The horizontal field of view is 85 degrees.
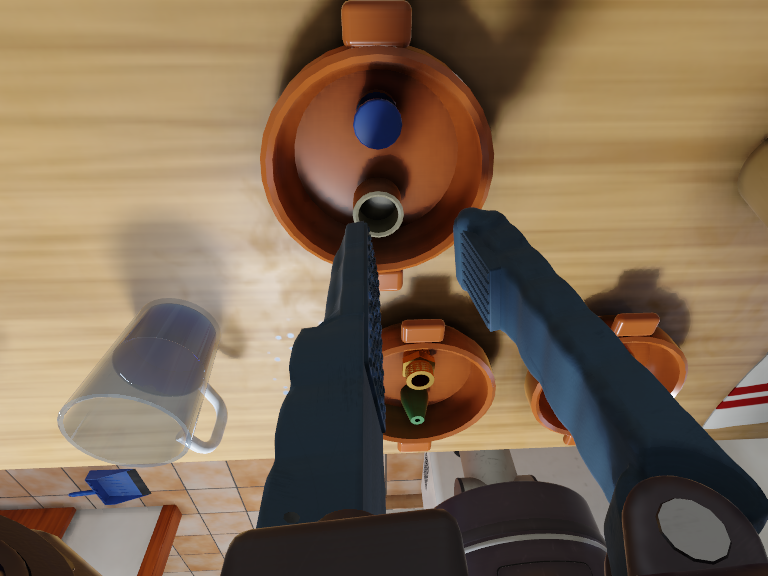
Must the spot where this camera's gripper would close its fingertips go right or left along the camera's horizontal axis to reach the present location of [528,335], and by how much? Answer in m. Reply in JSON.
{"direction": "right", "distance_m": 0.053}

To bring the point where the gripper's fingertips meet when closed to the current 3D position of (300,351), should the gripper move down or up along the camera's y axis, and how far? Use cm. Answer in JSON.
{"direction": "down", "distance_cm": 3.6}

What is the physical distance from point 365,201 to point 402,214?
2.7 centimetres

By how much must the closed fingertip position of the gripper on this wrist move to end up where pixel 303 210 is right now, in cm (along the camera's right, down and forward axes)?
(-4.3, -2.9, 4.6)

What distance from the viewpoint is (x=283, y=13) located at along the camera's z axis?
201 millimetres

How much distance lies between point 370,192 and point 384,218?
30mm

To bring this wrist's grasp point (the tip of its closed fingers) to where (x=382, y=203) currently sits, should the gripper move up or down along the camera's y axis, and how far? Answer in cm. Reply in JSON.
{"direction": "up", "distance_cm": 3.3}

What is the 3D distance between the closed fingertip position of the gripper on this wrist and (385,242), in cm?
6.3

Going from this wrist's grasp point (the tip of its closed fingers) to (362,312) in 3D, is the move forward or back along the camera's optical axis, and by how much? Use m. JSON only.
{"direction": "back", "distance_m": 0.066}

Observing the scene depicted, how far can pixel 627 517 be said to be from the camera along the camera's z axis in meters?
0.081

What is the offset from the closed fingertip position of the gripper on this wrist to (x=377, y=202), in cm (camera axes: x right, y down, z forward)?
(0.1, -3.4, 4.8)

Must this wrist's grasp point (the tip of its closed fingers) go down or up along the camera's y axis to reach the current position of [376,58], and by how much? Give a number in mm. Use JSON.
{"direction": "up", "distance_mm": 84}

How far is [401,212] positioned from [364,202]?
0.027m

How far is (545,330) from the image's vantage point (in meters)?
0.128

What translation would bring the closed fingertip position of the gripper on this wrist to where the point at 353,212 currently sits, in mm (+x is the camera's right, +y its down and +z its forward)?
(-13, -25, 34)

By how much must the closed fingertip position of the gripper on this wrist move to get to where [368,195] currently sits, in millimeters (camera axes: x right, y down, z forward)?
(-4, -34, 27)

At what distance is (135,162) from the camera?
0.240m

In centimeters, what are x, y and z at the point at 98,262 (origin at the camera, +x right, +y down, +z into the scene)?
(-19.0, -1.7, 27.9)

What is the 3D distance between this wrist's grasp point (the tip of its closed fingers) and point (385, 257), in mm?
53

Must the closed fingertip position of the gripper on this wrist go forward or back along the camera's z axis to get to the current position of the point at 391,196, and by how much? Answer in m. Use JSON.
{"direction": "forward", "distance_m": 0.029}
